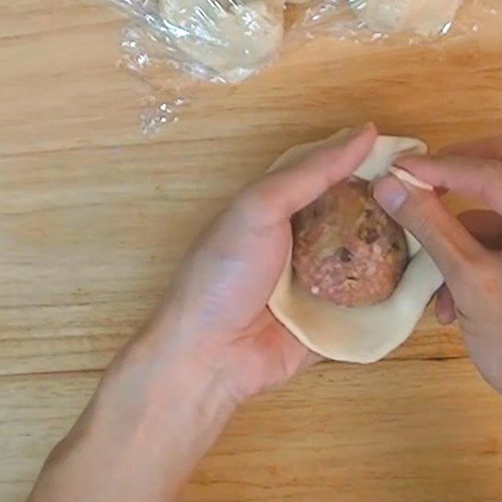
Question: How wide does the seasoned ground meat @ (348, 247) measure, in inches? Number only.
Answer: 2.2

Question: What is the distance between the camera and the dough portion @ (368, 320), in inches? Number only.
Answer: 29.9

Question: Give an estimate of the overall length of the dough portion @ (368, 320). (Unit: inches) Number only.
Answer: 4.6

Question: I'd like the distance from the camera to the seasoned ground meat @ (348, 247). (Unit: inches) Number only.
Answer: 28.5

